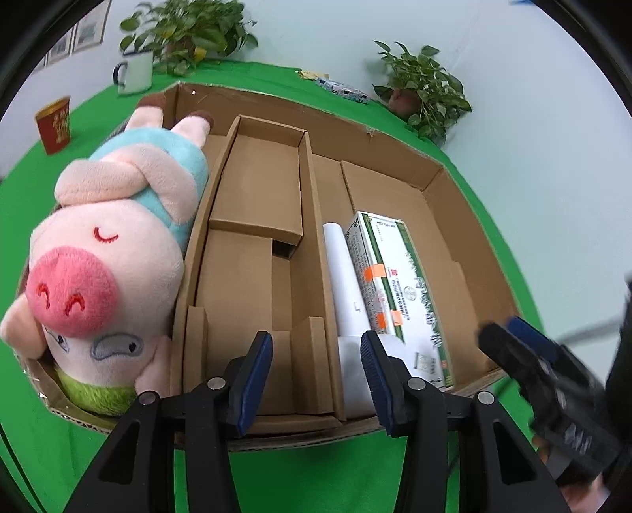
Question: Please report the distance between the lens and the point at (x=221, y=236). I need it in metres.
Answer: 0.164m

Question: Give me the depth of the point at (x=492, y=233). I need it in metres.
Answer: 0.526m

Question: does the point at (x=484, y=181) sit closer to the lens than the point at (x=265, y=340) does
True or false?
Answer: false

Question: Give me the depth of the point at (x=366, y=72). I need it in metres.
Answer: 0.771m

